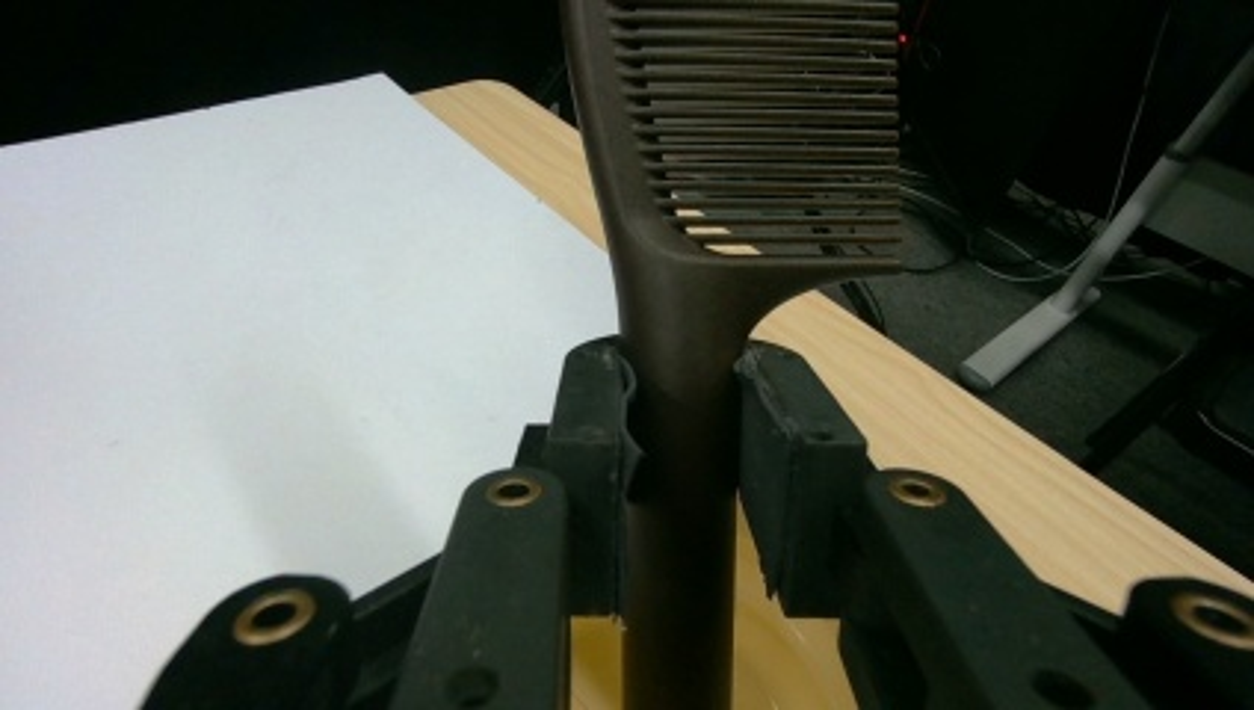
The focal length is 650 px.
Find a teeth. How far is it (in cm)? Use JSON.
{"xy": [758, 78], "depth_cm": 9.0}
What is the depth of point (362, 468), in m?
0.240
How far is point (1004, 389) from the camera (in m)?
1.245
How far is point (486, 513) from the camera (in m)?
0.066
